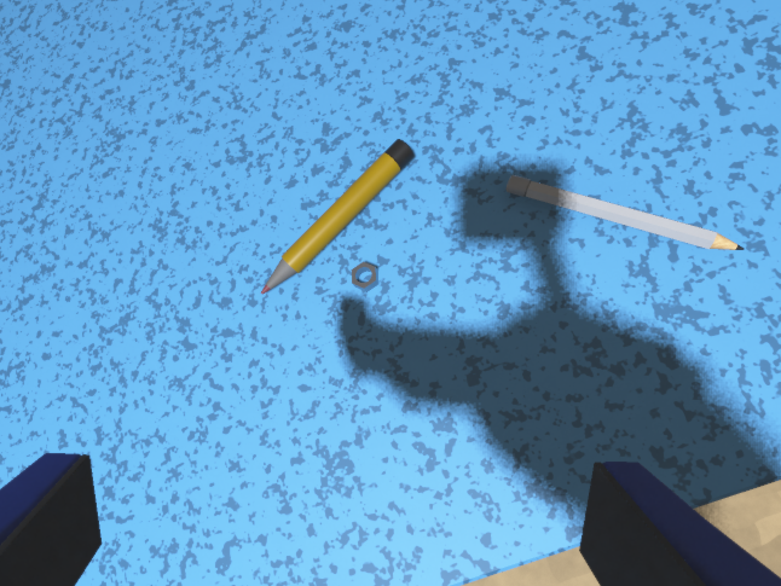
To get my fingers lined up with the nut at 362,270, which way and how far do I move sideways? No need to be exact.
right 1 centimeter
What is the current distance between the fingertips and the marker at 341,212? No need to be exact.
26 centimeters
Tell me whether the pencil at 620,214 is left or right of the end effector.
right
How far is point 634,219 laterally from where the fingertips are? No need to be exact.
right 16 centimeters
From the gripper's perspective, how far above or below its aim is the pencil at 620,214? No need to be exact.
up 4 centimeters
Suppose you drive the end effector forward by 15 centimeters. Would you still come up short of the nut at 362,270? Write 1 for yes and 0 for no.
1
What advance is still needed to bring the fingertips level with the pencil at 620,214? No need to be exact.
21 centimeters
